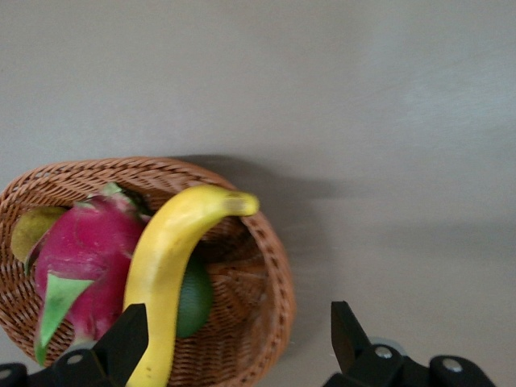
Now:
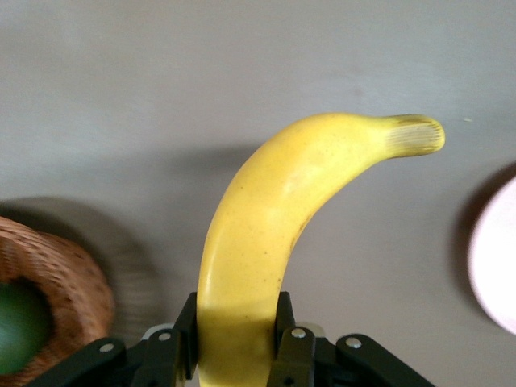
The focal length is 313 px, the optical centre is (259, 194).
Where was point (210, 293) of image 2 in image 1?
moved
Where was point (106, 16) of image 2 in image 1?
out of view
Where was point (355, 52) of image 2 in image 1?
out of view
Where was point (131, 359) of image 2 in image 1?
on the gripper
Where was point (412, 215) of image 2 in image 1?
out of view
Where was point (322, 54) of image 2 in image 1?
out of view
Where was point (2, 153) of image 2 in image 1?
[184, 105]
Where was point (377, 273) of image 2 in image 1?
out of view
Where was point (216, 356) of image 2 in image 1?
moved
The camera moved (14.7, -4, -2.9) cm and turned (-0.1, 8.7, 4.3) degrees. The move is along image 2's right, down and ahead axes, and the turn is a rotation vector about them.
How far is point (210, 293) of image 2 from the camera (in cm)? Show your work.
Match in image 1: it moved, so can't triangulate
Depth ≈ 12.2 cm
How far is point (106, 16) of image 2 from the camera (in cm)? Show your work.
Match in image 1: out of view, so can't triangulate
Depth ≈ 30.5 cm
